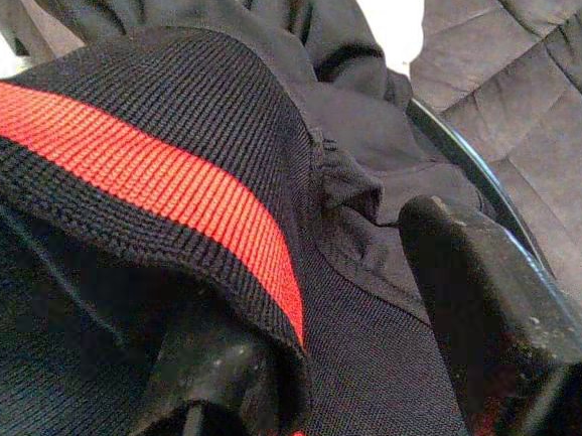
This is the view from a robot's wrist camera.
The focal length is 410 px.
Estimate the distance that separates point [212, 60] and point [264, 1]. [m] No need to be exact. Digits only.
0.16
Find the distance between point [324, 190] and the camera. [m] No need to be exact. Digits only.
0.13
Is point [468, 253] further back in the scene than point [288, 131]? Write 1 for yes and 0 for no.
0
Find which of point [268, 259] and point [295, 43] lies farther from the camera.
point [295, 43]
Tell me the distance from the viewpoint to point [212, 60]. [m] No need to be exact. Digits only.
0.09
